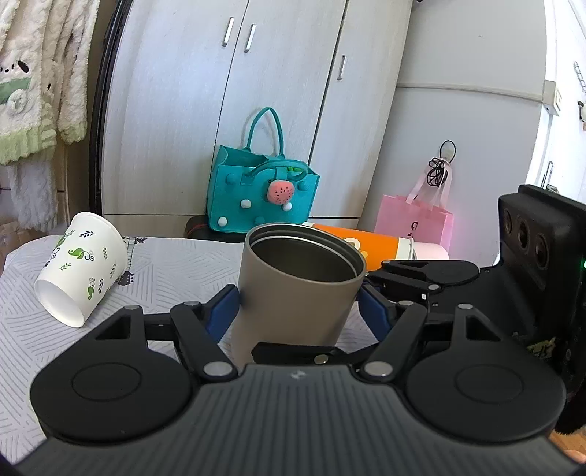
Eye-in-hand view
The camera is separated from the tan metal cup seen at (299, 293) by 5.2 in.
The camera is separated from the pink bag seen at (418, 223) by 34.2 in.
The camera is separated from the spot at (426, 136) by 36.7 in.
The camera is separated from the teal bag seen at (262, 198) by 28.3 in.
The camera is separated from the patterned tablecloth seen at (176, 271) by 10.6 in.
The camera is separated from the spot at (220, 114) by 29.7 in.
